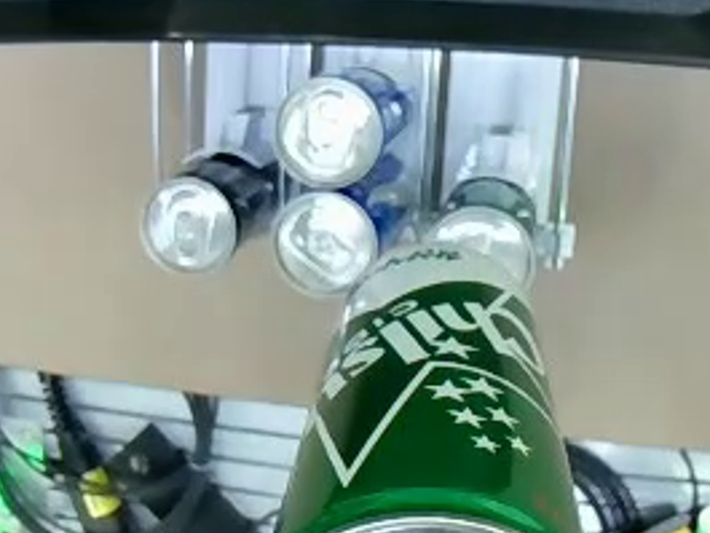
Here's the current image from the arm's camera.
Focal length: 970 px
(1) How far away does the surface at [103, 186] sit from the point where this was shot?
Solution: Around 0.631 meters.
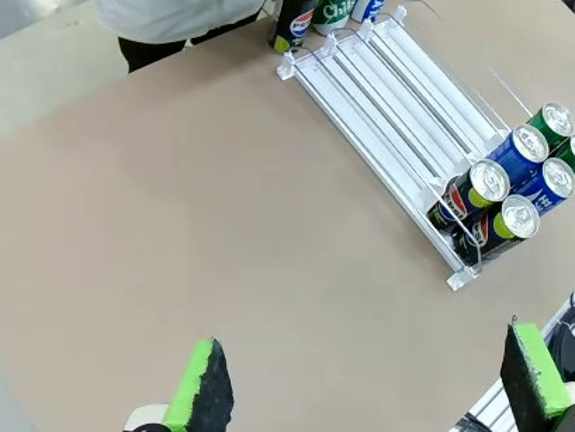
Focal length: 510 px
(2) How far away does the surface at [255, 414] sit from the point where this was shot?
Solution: Around 0.512 meters.
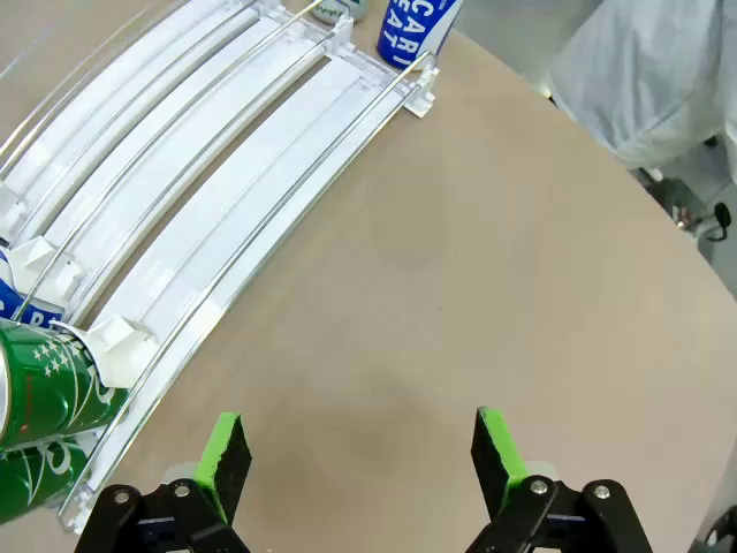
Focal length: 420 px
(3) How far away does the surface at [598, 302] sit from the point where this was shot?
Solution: Around 0.294 meters.
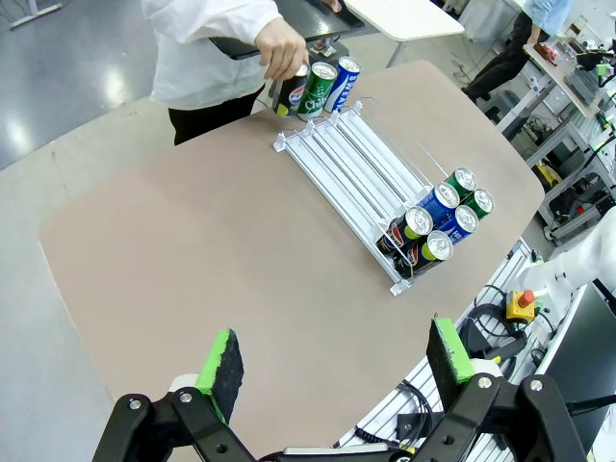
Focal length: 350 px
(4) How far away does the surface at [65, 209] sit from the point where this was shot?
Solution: Around 0.518 meters.
